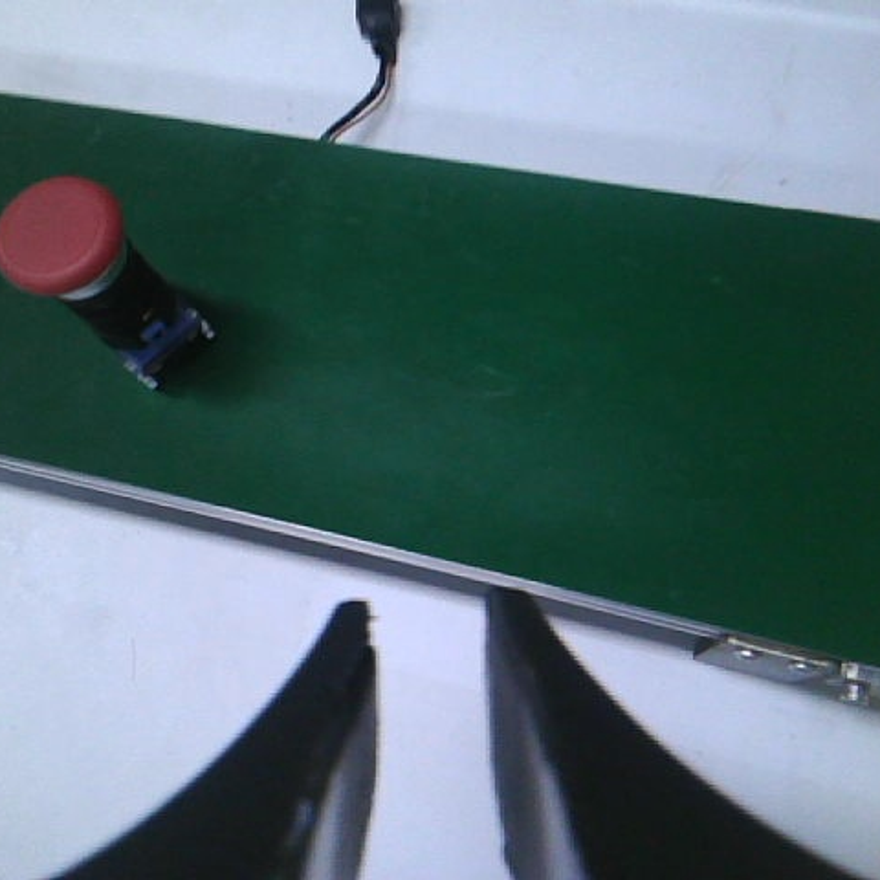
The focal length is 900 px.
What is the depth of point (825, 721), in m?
0.321
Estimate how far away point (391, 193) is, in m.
0.333
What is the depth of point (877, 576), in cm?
26.9
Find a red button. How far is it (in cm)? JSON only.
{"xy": [61, 230], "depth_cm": 23.8}
